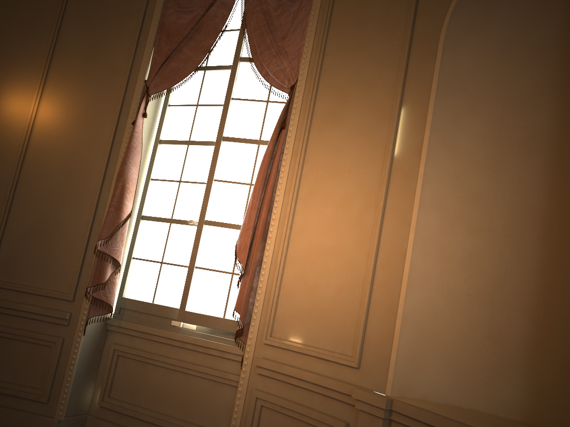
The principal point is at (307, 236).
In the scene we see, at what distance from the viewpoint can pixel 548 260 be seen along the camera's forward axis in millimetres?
2247

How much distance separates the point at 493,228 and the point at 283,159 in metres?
1.36

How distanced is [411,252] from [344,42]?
1486mm

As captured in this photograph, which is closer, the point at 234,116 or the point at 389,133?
the point at 389,133

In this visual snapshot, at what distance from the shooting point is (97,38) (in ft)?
12.7

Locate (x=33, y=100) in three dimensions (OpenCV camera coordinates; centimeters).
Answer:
(-210, -104, 377)

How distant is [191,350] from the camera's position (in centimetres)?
342

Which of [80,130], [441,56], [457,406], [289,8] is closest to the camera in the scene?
[457,406]

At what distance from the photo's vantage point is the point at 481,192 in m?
2.45

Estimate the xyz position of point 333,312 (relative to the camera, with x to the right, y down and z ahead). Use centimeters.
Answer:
(13, 41, 263)

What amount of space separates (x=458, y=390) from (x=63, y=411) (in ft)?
8.71

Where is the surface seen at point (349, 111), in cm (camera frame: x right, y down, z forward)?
(24, -73, 289)

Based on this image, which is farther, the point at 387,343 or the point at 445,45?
the point at 445,45

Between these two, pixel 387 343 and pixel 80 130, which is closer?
pixel 387 343

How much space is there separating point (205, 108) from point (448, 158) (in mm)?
2104

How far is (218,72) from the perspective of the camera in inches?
151

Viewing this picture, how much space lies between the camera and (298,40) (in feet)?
10.9

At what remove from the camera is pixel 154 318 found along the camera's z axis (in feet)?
11.7

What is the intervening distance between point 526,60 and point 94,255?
3.03 meters

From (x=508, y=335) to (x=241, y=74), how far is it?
2.55 m

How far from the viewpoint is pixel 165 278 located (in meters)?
3.63

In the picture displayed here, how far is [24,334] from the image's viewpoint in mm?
3496

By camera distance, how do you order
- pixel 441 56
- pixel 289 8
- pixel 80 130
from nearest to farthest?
1. pixel 441 56
2. pixel 289 8
3. pixel 80 130
